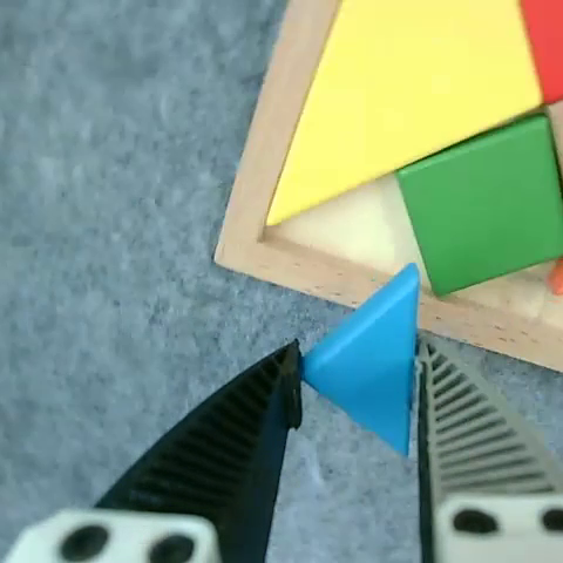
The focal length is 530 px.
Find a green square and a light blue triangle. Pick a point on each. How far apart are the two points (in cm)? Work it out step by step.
Green square: at (490, 199), depth ≈ 12.5 cm
Light blue triangle: at (372, 367), depth ≈ 11.9 cm
Offset in the image plane ≈ 4.8 cm
Depth offset = 12.5 − 11.9 = 0.6 cm
Total distance = √(offset in the image plane² + depth offset²) = √(4.8² + 0.6²) = 4.8 cm
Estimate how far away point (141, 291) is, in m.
0.148
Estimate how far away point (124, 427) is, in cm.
16.9
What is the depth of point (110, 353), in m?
0.157
